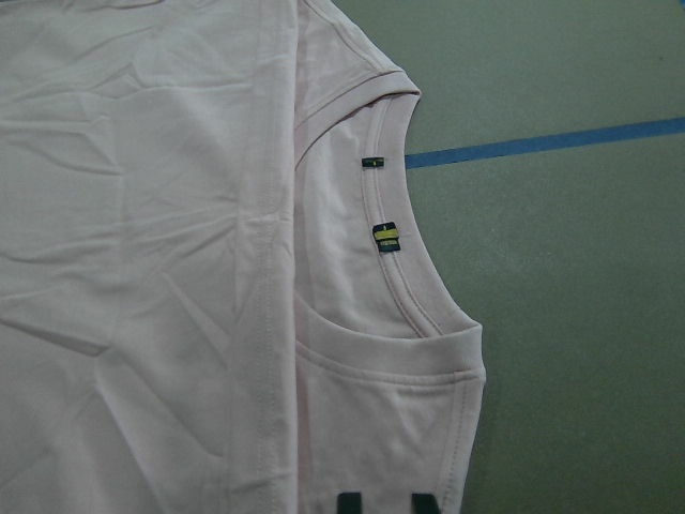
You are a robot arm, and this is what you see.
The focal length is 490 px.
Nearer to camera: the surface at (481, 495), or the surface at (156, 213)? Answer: The surface at (481, 495) is closest.
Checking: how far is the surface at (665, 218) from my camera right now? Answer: The surface at (665, 218) sits about 23.9 cm away.
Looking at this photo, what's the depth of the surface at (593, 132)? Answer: Roughly 27.0 cm from the viewpoint.
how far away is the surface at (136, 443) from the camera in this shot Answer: That's 21.8 cm.
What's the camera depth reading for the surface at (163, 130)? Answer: The camera is 31.5 cm from the surface at (163, 130).
